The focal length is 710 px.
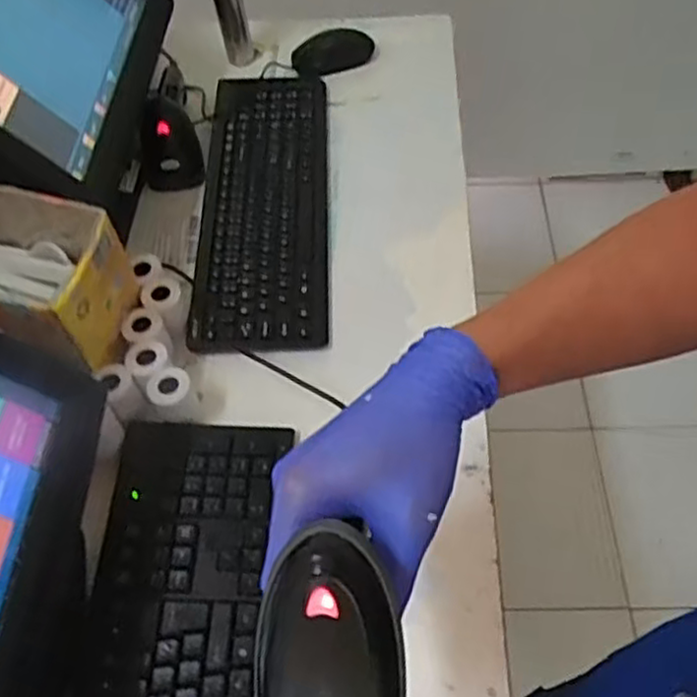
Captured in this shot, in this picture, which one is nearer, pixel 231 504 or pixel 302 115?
pixel 231 504

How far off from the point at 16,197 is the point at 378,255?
0.33 metres

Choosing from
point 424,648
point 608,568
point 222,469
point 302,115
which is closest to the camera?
point 424,648

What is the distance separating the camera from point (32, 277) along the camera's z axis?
2.113ft

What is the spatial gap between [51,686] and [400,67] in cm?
77.3

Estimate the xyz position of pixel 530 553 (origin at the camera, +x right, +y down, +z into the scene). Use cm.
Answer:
(34.0, 38.4, 133.0)

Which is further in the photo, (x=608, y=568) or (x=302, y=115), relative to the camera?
(x=608, y=568)

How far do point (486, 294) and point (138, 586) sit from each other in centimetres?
131.5

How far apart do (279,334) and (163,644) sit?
0.941 ft

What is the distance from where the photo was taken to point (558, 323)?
0.38m

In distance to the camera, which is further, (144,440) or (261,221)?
(261,221)

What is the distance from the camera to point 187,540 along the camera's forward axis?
570 mm

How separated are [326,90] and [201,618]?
24.09 inches

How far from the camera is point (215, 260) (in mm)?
720

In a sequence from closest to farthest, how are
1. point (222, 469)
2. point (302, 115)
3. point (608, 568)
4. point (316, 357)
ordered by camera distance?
point (222, 469) < point (316, 357) < point (302, 115) < point (608, 568)

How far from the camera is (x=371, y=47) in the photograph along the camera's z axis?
88.9cm

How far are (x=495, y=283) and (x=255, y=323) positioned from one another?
116.2 centimetres

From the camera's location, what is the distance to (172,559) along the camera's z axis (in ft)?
1.83

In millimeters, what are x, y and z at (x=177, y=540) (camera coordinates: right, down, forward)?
(-137, 154, 568)

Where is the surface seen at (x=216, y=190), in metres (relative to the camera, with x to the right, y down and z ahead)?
(-0.143, -0.171, 0.769)

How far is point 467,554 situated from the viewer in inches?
22.50

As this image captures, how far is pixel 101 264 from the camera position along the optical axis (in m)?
0.58

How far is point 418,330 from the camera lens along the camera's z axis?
2.294 ft
